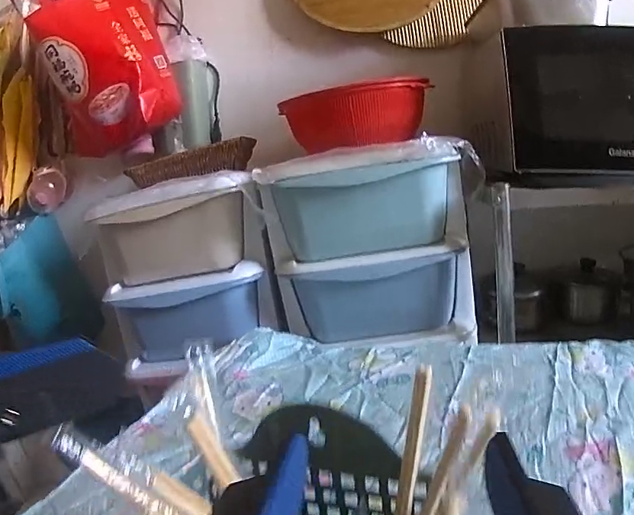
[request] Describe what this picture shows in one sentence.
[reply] A robot gripper's view of a cluttered home kitchen or storage area shows wooden sticks and a dark perforated object in front, with stacked plastic drawers, a red basket and a microwave behind.
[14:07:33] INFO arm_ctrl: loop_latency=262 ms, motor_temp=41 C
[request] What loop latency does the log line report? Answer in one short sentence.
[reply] The reported loop latency is 262 ms.
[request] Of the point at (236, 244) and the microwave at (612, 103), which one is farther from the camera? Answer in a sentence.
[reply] I'd go with the point at (236, 244).
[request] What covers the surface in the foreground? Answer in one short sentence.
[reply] It is covered by a wrinkled light blue cloth with a floral pattern.
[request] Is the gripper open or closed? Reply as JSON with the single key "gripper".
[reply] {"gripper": "open"}
